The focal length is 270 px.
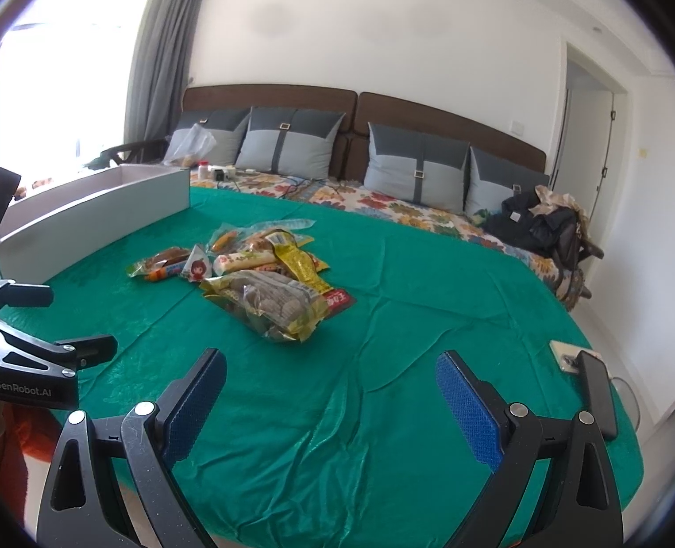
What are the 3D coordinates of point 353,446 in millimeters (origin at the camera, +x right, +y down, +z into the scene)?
(14, 136, 185)

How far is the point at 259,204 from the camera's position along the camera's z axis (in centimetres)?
67.0

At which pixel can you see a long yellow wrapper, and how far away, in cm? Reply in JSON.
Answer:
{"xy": [298, 265], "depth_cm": 36.6}

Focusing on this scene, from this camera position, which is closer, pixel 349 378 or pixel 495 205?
pixel 349 378

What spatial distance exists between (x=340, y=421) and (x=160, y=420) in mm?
174

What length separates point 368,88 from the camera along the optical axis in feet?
4.452

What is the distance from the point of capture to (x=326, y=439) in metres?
0.186

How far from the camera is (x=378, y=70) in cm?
130.0

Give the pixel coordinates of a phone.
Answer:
[598,393]

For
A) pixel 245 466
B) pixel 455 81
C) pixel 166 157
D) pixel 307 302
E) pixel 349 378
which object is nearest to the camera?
pixel 245 466

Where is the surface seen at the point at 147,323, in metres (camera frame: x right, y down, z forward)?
(-0.214, 0.056, 0.251)

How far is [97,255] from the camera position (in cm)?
33.9

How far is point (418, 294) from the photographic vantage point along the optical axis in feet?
1.345

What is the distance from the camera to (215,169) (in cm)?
116.8

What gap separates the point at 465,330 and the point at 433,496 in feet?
0.791

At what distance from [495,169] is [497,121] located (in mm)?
382

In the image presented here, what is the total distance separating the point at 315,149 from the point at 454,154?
764mm

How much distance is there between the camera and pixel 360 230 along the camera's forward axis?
61.6 cm

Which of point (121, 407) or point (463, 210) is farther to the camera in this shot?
point (463, 210)
